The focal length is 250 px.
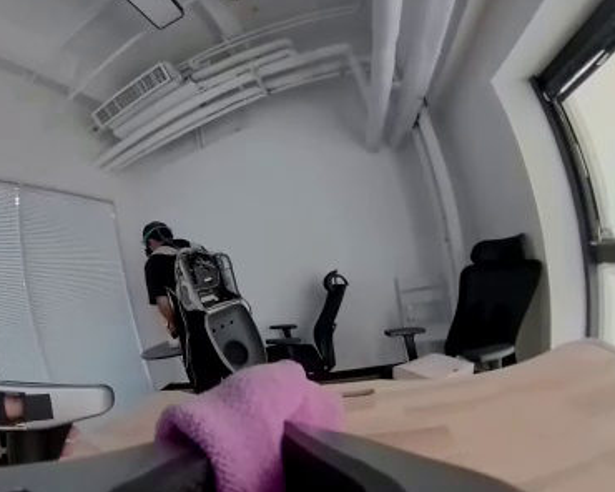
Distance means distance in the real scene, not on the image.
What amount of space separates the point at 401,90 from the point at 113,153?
260.1cm

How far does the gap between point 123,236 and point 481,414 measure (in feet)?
10.205

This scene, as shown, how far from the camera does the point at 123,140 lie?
2063 millimetres

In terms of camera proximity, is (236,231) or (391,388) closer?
(391,388)

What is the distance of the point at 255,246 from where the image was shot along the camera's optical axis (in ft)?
7.558

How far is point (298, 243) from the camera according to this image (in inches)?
88.38

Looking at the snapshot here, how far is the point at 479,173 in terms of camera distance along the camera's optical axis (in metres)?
1.450

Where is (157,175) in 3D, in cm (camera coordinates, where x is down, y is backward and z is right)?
(-87.5, -258.0, -167.1)

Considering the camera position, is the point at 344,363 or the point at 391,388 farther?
the point at 344,363

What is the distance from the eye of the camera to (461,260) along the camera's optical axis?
1604 mm

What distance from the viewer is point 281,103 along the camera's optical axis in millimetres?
2405

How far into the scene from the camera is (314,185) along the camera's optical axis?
7.451 feet

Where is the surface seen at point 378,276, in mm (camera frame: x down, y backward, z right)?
(245, -2101, 595)

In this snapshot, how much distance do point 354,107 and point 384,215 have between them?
1034mm

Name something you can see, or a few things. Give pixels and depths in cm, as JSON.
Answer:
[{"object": "purple cloth", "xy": [235, 439], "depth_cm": 6.6}]

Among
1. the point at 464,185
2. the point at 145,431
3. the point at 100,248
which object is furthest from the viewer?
the point at 100,248

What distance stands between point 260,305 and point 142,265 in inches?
55.21

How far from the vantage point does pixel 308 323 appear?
215.5 centimetres
